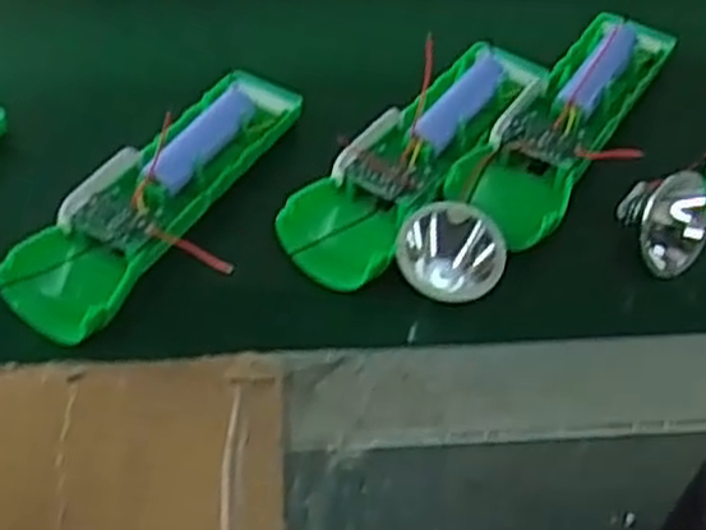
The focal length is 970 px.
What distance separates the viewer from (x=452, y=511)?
344mm

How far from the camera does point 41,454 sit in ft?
1.137

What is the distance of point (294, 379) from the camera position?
0.366 m

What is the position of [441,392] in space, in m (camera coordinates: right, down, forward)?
(0.033, 0.048, 0.367)

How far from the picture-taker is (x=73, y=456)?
34.7 centimetres

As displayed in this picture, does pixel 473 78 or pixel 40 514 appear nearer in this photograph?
pixel 40 514

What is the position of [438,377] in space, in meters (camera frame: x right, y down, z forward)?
(0.033, 0.043, 0.372)

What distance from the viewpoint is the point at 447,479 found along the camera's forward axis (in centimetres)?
34.9

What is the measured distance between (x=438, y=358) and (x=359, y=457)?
52mm

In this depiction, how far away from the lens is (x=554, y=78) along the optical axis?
17.00 inches

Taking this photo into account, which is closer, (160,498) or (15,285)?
(160,498)

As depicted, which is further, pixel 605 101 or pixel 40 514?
pixel 605 101

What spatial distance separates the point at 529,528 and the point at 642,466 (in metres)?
0.047

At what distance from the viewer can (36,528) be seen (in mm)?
333

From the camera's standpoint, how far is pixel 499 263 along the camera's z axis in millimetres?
382

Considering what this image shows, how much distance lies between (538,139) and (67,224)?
7.80 inches

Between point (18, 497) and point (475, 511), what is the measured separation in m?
0.160

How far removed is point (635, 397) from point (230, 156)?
193mm

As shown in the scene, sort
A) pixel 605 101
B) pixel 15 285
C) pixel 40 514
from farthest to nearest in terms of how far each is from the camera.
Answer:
1. pixel 605 101
2. pixel 15 285
3. pixel 40 514

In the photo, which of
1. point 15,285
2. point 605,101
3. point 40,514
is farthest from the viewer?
point 605,101

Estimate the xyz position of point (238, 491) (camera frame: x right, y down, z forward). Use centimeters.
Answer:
(-4.0, 7.9, 34.0)

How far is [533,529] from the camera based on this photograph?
339 millimetres

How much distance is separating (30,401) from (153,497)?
0.197ft
